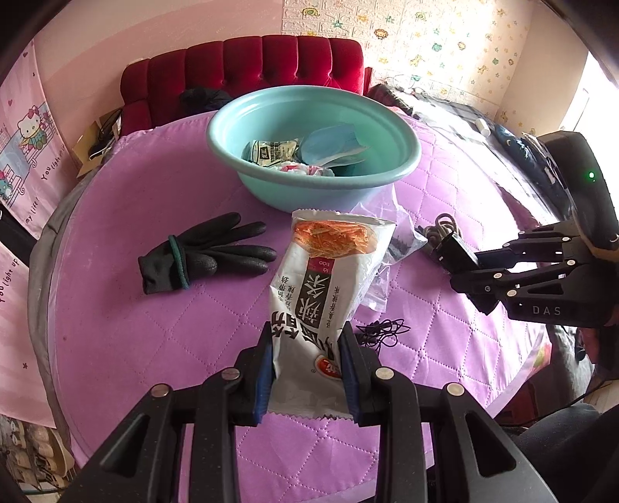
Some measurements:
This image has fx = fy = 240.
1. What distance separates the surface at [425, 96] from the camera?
111.0 cm
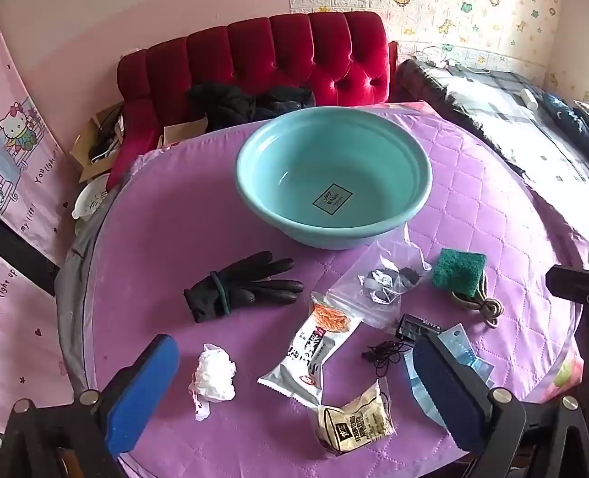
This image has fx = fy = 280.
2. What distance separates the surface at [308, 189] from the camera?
46.0 cm
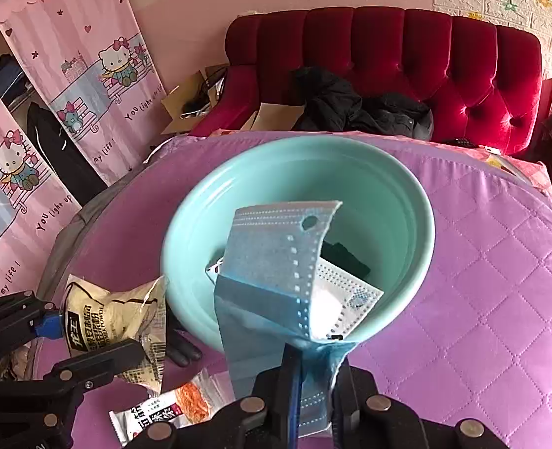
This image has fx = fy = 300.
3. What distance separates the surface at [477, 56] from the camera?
77.0 cm
